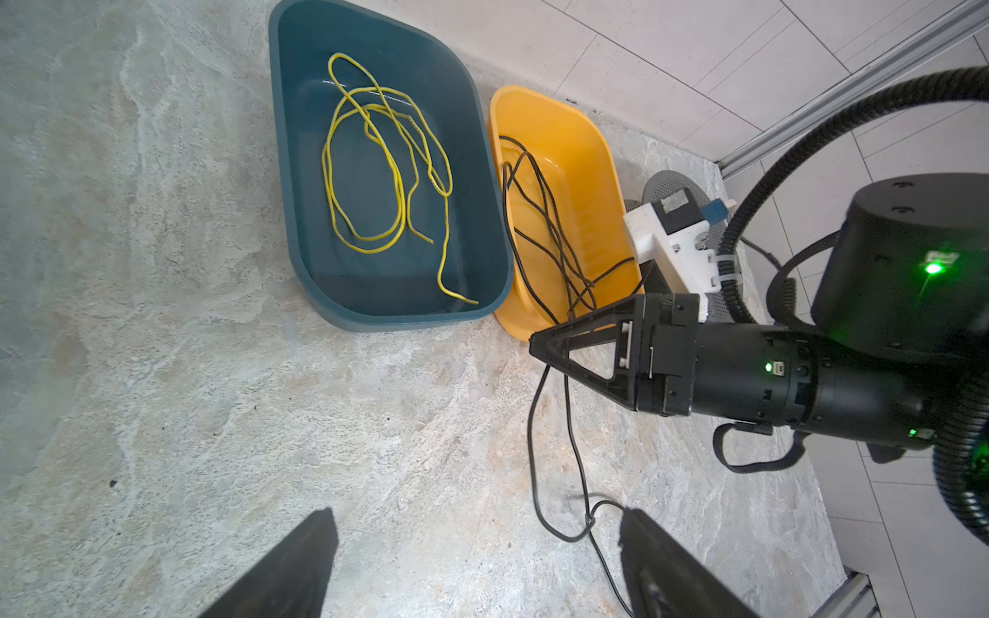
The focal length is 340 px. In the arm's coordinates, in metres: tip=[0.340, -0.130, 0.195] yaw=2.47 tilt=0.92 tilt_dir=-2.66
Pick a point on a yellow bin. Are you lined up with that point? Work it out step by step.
Yellow bin: pixel (579, 133)
Going straight down, the gripper lands at: (350, 489)
Error right in the picture ≈ 0.210 m
Error up in the picture ≈ 0.361 m
Picture right, in the arm's axes = (cos(yaw), sin(yaw)) = (cos(2.47), sin(2.47)) = (-0.783, 0.622)
Picture up, in the arm's axes = (-sin(yaw), cos(yaw)) = (-0.622, -0.783)
Move = error right * picture right + error up * picture up = 0.210 * (-0.783, 0.622) + 0.361 * (-0.622, -0.783) = (-0.389, -0.152) m
New position = tip + move = (0.340, -0.130) + (-0.389, -0.152) = (-0.049, -0.282) m
Distance to move = sqrt((-0.389)^2 + (-0.152)^2) = 0.418 m
Lined up (within 0.02 m)? 0.418 >= 0.02, so no
